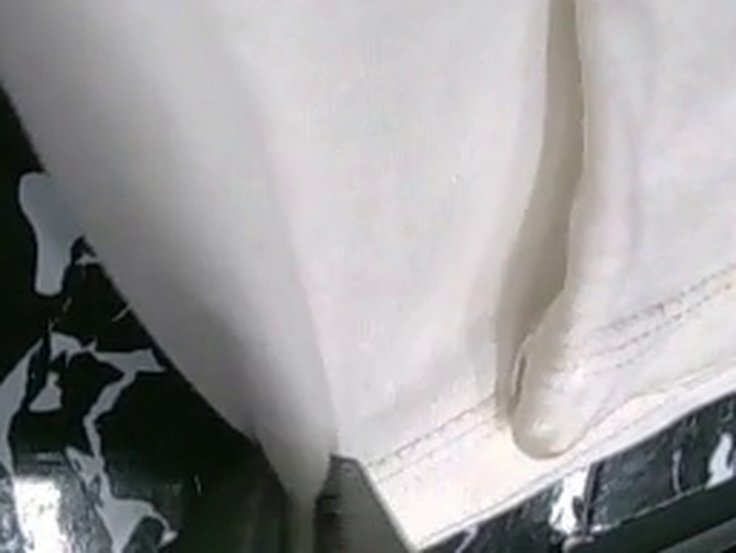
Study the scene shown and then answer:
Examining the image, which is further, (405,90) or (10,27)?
(405,90)

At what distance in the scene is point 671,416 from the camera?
0.185 meters

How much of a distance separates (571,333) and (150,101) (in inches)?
2.69

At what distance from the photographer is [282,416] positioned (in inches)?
5.55

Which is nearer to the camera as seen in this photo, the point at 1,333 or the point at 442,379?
the point at 1,333

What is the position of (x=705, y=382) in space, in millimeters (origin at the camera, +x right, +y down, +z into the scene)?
(55, 17, 184)

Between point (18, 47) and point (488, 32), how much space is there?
0.053 metres

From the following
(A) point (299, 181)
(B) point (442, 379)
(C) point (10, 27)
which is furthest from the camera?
(B) point (442, 379)

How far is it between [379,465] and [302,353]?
0.025 metres

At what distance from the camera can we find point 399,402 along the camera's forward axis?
0.151 m

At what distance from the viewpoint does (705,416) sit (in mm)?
200

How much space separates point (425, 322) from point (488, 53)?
36 mm

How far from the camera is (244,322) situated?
0.432 ft

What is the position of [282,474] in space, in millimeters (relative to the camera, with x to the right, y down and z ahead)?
(-11, 24, 136)

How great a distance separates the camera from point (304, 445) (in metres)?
0.143

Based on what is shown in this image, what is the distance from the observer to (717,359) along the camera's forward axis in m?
0.178

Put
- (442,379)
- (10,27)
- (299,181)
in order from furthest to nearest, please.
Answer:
(442,379) → (299,181) → (10,27)

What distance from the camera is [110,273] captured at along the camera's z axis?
0.124 metres

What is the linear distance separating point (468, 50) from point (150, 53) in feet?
0.126

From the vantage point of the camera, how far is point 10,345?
0.122m

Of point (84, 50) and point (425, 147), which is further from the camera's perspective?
point (425, 147)

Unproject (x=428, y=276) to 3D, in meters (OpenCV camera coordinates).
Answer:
(0.008, 0.000, 0.144)
